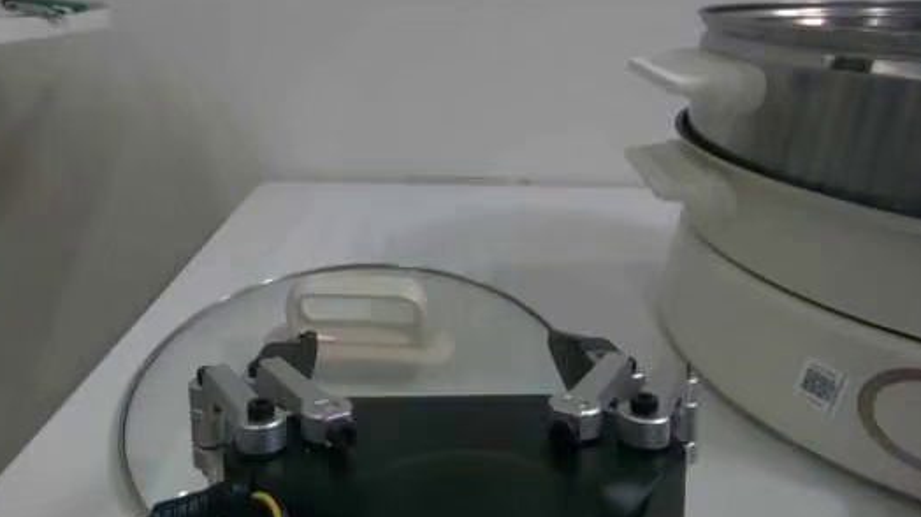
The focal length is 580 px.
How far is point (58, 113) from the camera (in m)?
0.72
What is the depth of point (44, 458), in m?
0.32
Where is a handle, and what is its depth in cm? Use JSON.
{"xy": [721, 81], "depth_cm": 28.9}
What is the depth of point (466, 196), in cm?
66.6
